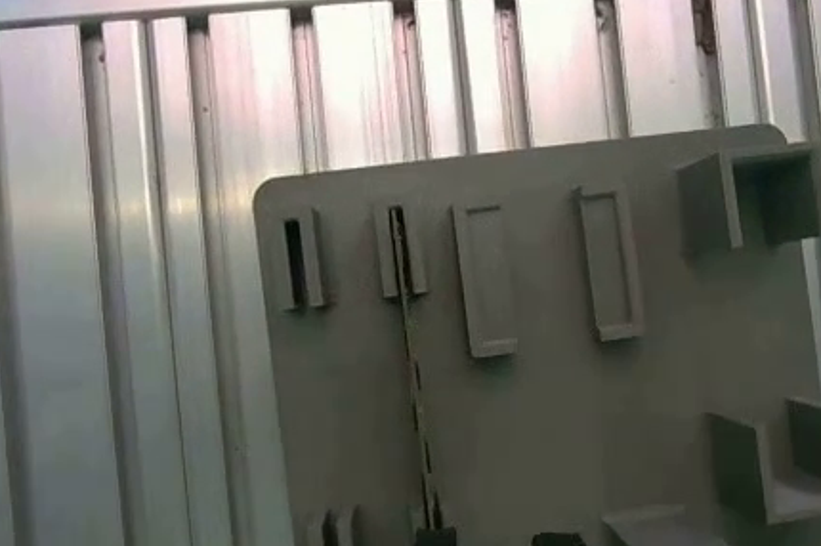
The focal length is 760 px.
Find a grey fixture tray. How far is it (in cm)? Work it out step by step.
Location: (611, 302)
Opposite edges: (287, 456), (817, 388)
Size in the image = sqrt((817 - 287)^2 + (456 - 388)^2) = 534 px
Physical size ≈ 20.4 cm
Distance = focal length * physical size / size in the image = 760 * 20.4 / 534 = 29.0 cm
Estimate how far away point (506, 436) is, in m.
0.283
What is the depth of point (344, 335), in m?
0.281
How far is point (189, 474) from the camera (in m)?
0.284
